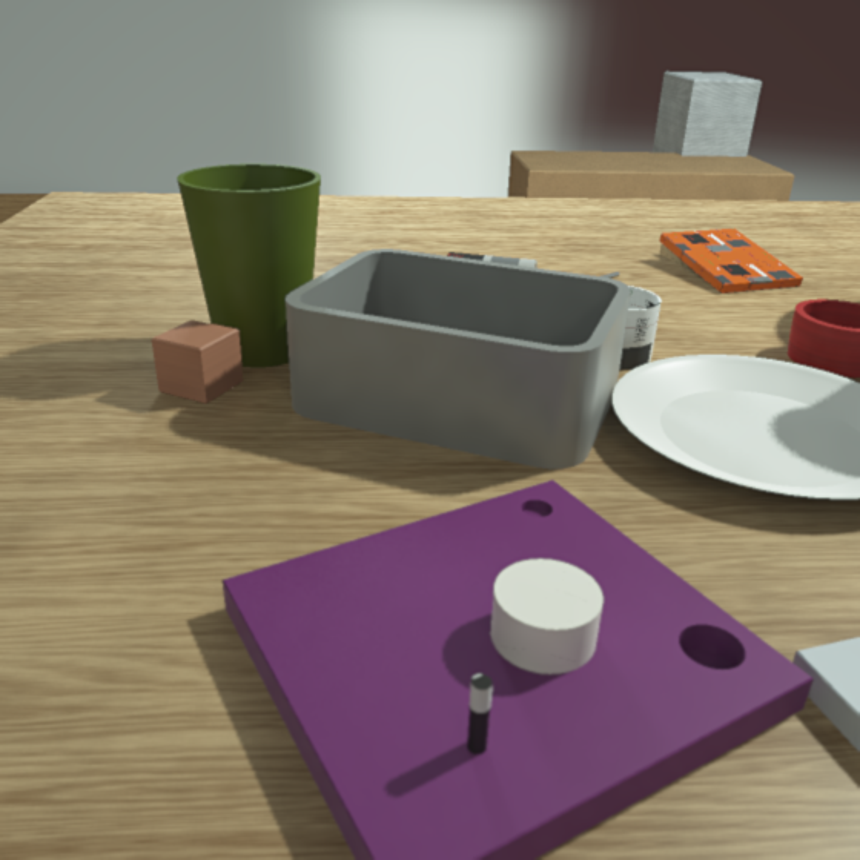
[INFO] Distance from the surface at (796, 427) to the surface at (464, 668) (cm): 25
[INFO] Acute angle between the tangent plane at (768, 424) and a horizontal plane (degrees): 0
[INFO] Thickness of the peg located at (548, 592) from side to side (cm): 3
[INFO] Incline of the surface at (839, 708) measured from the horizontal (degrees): 89
